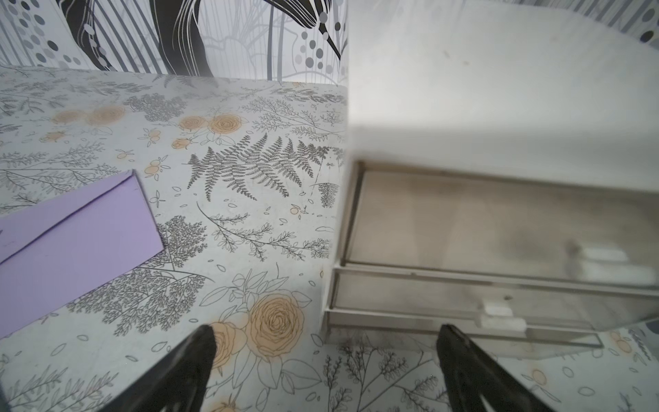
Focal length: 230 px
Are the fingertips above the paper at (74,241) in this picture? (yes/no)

No

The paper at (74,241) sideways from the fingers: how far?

206 millimetres left

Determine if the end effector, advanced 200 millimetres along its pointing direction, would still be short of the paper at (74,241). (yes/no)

No

